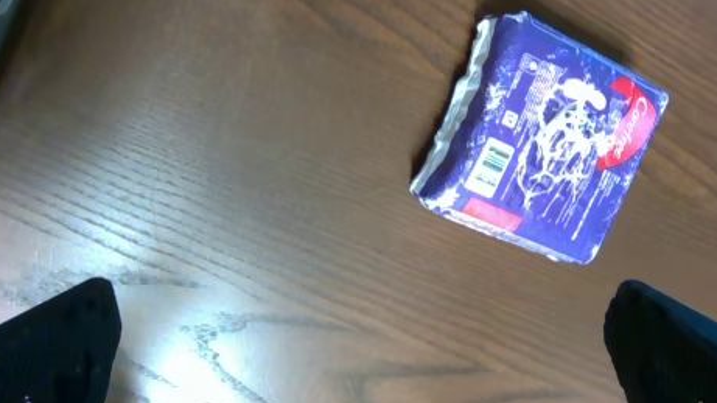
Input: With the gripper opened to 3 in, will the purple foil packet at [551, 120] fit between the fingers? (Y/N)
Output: N.
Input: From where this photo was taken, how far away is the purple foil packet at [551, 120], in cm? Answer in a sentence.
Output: The distance between the lens and the purple foil packet at [551, 120] is 30.0 cm.
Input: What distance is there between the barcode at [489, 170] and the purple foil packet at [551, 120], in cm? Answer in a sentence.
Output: The estimated distance from the purple foil packet at [551, 120] to the barcode at [489, 170] is 4.8 cm.
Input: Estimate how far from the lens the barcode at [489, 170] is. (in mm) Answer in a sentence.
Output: The estimated depth of the barcode at [489, 170] from the camera is 296 mm.
